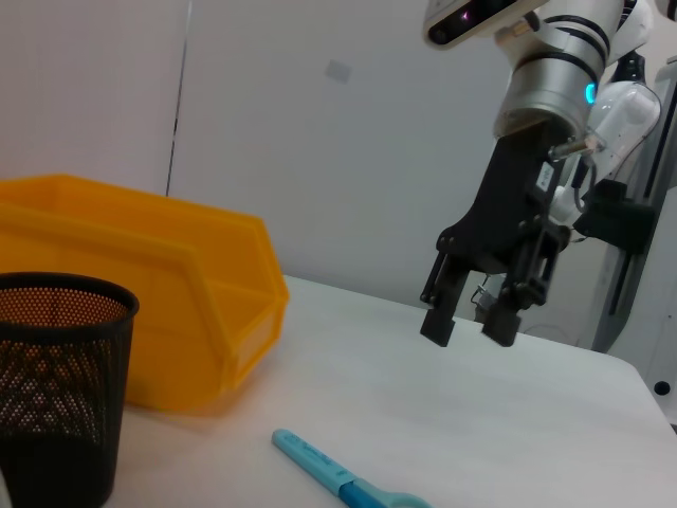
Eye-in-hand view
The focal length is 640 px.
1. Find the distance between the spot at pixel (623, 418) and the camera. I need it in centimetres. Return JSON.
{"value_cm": 56.5}
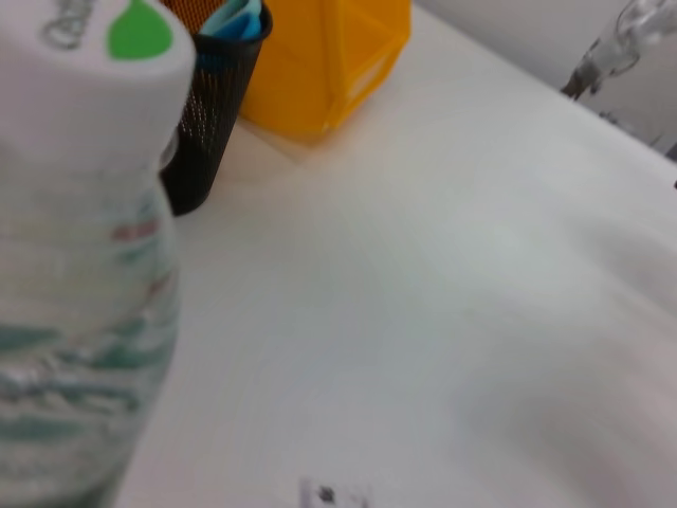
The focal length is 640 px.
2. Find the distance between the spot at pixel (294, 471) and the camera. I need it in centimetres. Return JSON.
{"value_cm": 26.5}
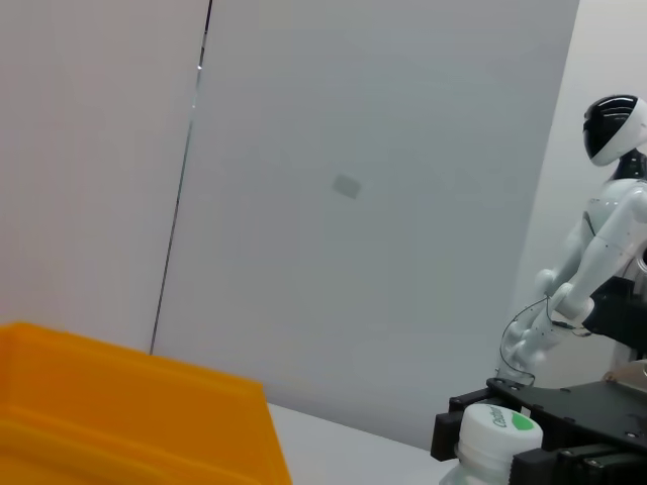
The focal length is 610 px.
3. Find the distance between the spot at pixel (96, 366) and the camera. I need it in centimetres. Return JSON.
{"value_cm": 42.8}
